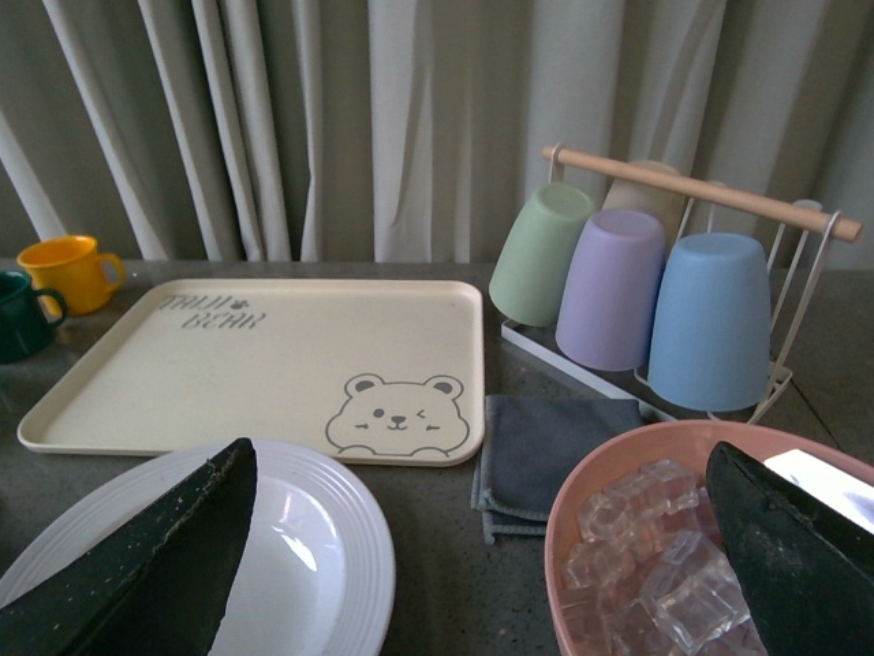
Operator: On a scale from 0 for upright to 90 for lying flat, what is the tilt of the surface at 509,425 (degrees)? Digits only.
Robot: 87
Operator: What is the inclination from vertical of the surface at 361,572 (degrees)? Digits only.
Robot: 70
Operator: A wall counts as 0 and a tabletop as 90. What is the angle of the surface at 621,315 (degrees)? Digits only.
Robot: 3
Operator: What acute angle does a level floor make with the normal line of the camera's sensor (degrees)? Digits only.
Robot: 33
